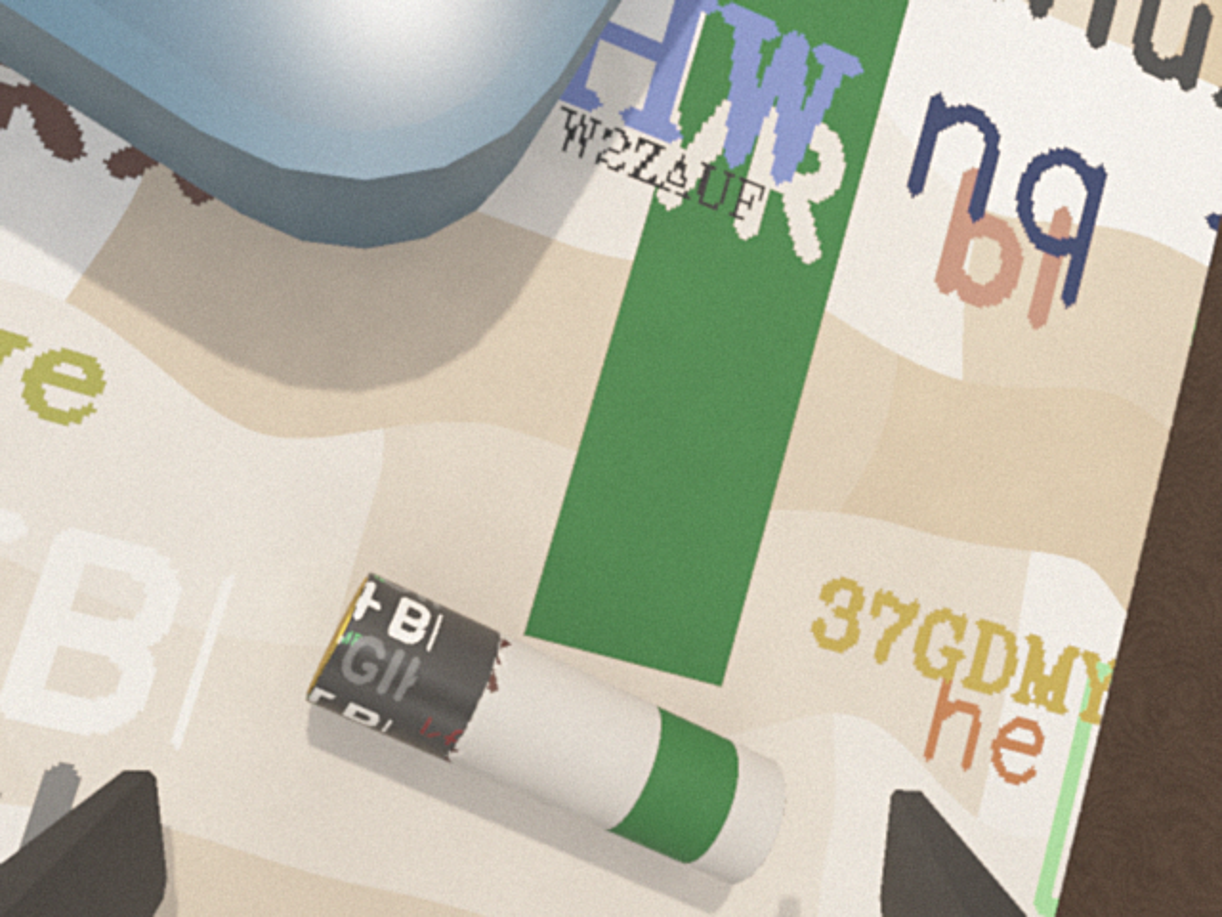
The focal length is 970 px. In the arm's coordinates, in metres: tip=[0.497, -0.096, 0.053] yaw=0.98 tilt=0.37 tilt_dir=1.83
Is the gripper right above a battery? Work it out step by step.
Battery: pixel (548, 730)
Going straight down, the gripper lands at: (496, 777)
Error right in the picture ≈ 0.004 m
Error up in the picture ≈ 0.012 m
Picture right, in the arm's axes = (cos(yaw), sin(yaw)) = (cos(0.98), sin(0.98)) = (0.557, 0.830)
Picture up, in the arm's axes = (-sin(yaw), cos(yaw)) = (-0.830, 0.557)
Move = error right * picture right + error up * picture up = 0.004 * (0.557, 0.830) + 0.012 * (-0.830, 0.557) = (-0.008, 0.010) m
New position = tip + move = (0.497, -0.096) + (-0.008, 0.010) = (0.489, -0.086) m
Distance to move = sqrt((-0.008)^2 + 0.010^2) = 0.013 m
Lined up (within 0.02 m)? 0.013 < 0.02, so yes
